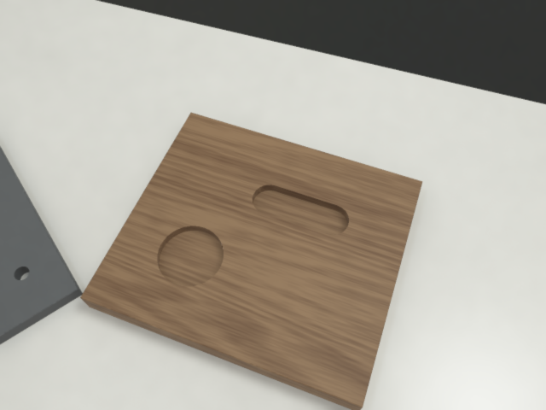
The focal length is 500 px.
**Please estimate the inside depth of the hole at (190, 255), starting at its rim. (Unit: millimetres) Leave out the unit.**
7

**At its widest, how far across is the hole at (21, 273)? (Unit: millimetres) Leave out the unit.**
10

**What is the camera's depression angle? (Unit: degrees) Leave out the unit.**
60

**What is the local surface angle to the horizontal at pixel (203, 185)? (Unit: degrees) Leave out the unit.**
0

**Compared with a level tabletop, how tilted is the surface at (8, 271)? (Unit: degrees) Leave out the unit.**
0

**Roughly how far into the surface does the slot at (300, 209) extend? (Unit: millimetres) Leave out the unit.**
8

